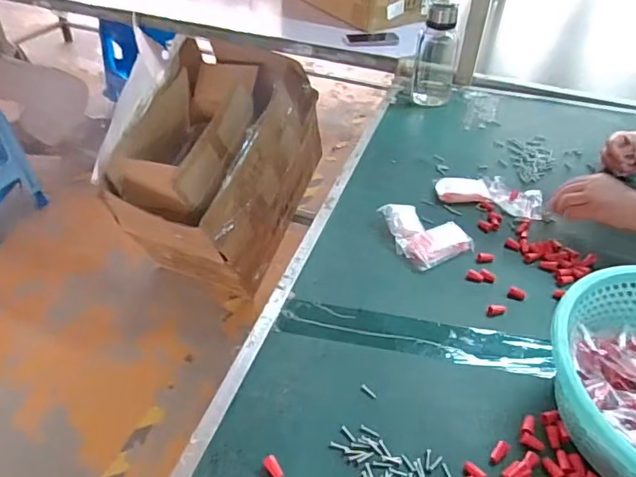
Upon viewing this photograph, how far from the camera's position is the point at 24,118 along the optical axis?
1.903 m

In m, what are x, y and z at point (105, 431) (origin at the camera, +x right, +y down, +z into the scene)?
(-0.548, 0.498, 1.314)

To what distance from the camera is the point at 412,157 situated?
991mm

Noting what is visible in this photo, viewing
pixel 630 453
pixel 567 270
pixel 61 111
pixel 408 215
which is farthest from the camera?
pixel 61 111

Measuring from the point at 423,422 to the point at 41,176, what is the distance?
6.373 feet

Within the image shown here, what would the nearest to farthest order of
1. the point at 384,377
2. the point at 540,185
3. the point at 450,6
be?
the point at 384,377, the point at 540,185, the point at 450,6

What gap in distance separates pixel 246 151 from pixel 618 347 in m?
1.037

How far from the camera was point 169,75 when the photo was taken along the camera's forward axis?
5.082ft

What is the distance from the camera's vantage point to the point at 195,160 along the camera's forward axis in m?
1.361

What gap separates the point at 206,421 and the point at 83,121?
70.05 inches

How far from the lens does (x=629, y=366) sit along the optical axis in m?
0.544

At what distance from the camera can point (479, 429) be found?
54.4 cm

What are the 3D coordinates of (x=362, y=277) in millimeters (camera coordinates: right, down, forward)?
(64, 55, 722)

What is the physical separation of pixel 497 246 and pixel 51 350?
49.08 inches

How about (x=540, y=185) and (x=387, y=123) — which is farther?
(x=387, y=123)

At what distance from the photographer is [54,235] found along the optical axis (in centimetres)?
202.8

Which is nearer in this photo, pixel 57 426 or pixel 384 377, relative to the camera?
pixel 384 377

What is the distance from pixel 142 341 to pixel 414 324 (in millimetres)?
1072

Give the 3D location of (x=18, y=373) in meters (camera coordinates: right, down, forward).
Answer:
(-0.820, 0.369, 1.393)

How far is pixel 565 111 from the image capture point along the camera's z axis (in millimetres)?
1115

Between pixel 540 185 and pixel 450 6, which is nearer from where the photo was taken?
pixel 540 185

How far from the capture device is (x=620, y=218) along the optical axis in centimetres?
73.9

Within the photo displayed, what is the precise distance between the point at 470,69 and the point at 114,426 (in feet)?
4.186
